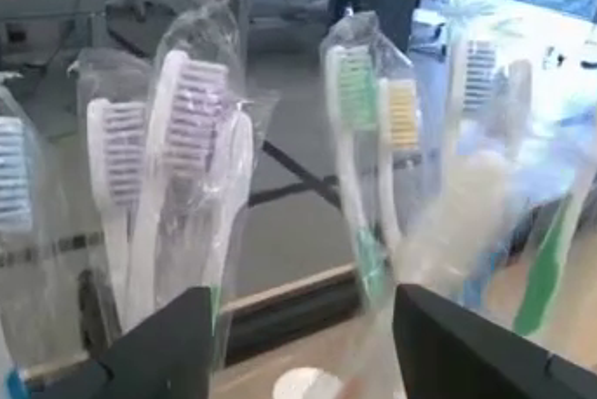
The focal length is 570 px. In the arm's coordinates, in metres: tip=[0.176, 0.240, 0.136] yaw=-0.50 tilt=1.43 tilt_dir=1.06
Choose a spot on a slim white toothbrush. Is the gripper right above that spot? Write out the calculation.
Slim white toothbrush: at (117, 119)
Where the gripper would land: below the picture
Gap right in the picture ≈ -0.048 m
Gap up in the picture ≈ 0.054 m
Picture right, in the arm's axes = (cos(yaw), sin(yaw)) = (cos(-0.50), sin(-0.50)) = (0.878, -0.479)
Picture up, in the arm's axes = (-sin(yaw), cos(yaw)) = (0.479, 0.878)
Move = gap right * picture right + gap up * picture up = -0.048 * (0.878, -0.479) + 0.054 * (0.479, 0.878) = (-0.016, 0.070) m
Target = tip + move = (0.176, 0.240) + (-0.016, 0.070) = (0.160, 0.310) m
Length of the move = sqrt((-0.016)^2 + 0.070^2) = 0.072 m
Lined up (within 0.02 m)? 0.072 >= 0.02, so no
